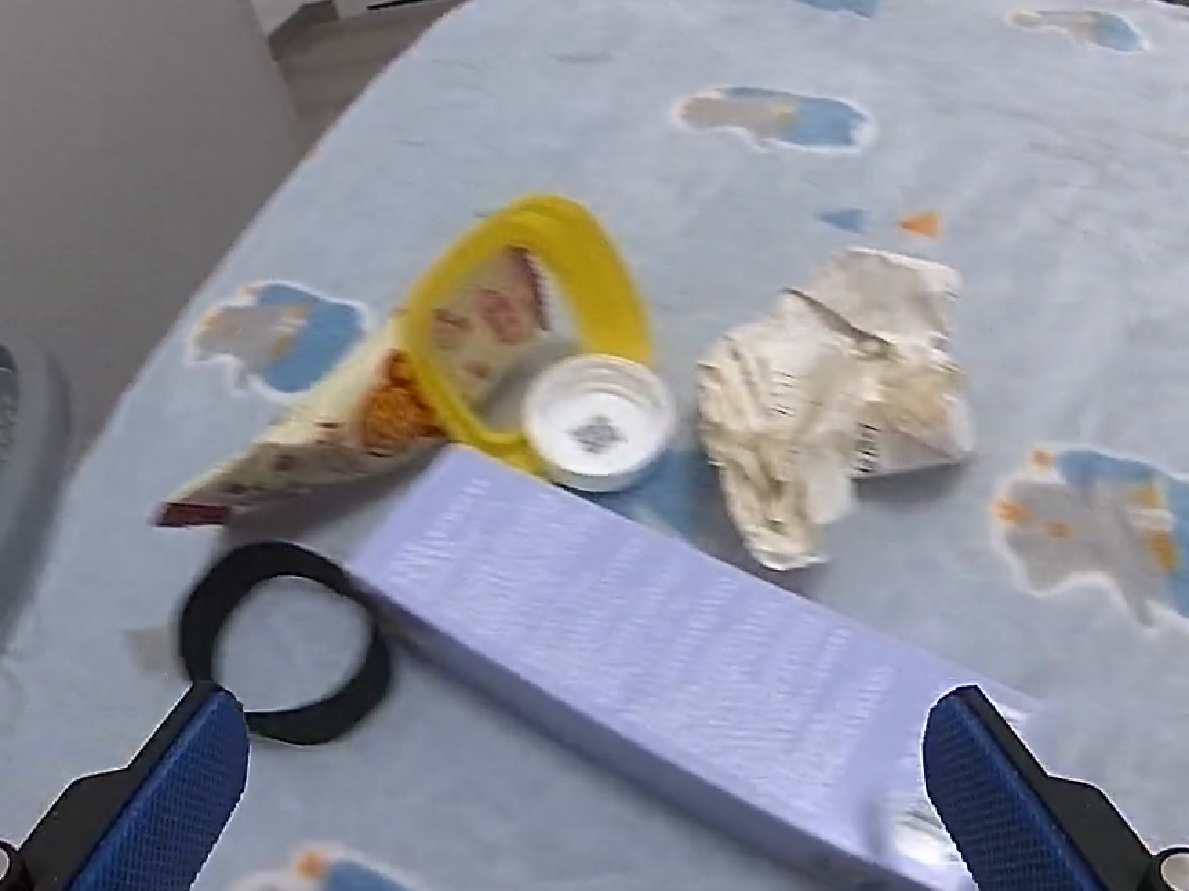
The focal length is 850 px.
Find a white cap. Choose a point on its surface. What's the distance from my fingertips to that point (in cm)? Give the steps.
Where the fingertips would meet: at (594, 687), depth ~ 12.9 cm
White cap: at (597, 418), depth ~ 24.2 cm
Ahead = object depth - fingertip depth = 24.2 - 12.9 = 11.3 cm
Right of the fingertips ~ 0.2 cm
Down from the fingertips ~ -4.7 cm
Distance = sqrt(ahead**2 + right**2 + down**2) = sqrt(11.3**2 + 0.2**2 + (-4.7)**2) = 12.2 cm
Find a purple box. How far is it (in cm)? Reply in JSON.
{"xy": [735, 698], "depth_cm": 15.6}
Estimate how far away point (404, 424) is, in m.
0.23
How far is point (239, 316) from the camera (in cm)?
32.1
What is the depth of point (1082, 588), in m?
0.19
